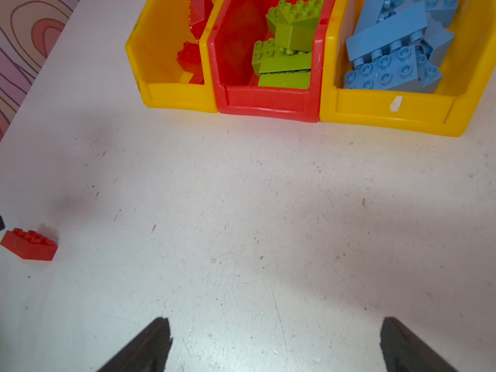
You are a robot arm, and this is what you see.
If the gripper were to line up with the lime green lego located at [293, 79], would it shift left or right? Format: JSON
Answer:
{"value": "right"}
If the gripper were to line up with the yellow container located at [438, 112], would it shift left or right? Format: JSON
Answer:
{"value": "right"}
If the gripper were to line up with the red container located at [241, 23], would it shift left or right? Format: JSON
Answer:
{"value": "left"}
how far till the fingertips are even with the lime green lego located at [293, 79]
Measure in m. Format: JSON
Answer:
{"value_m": 0.208}
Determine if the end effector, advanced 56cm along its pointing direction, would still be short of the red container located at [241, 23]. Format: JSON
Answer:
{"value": false}
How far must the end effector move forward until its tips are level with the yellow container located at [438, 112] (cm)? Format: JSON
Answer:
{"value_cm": 13.2}
